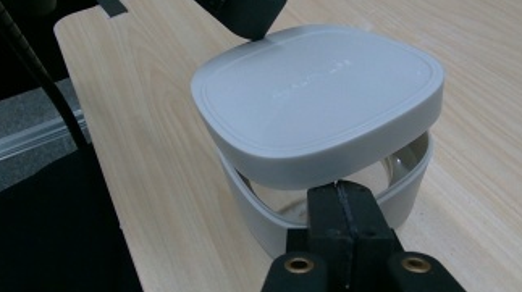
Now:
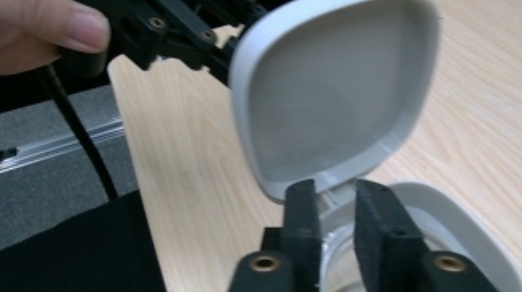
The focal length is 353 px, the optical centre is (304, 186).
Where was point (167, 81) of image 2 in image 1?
[115, 36]
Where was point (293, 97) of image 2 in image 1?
moved
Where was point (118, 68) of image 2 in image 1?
[66, 30]
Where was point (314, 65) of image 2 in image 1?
moved
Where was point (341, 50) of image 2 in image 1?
out of view
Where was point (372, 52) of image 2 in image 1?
out of view
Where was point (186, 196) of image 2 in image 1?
[137, 137]
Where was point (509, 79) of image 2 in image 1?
[457, 10]
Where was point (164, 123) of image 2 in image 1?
[113, 74]
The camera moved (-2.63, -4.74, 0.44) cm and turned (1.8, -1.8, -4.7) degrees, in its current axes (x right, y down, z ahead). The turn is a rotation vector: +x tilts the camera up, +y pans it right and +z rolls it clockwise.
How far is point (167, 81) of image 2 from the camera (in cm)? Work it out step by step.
Match in image 1: (115, 36)
Lens distortion: small
Without the rotation = (115, 36) rotated by (-1.8, 1.8, 4.7) degrees = (143, 37)
Parallax in y = 37 − 81 = -44 px
Pixels from centre = 37 − 186 = -149 px
Depth = (focal length × move down − pixels from centre × move ahead) / parallax = (353 × (-4.74) − (-149) × 0.44) / (-44) = (-1673.22 − (-65.56)) / (-44) = -1607.66 / (-44) = 36.5 cm
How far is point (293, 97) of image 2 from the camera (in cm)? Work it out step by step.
Match in image 1: it moved, so can't triangulate
Estimated depth ≈ 10.2 cm
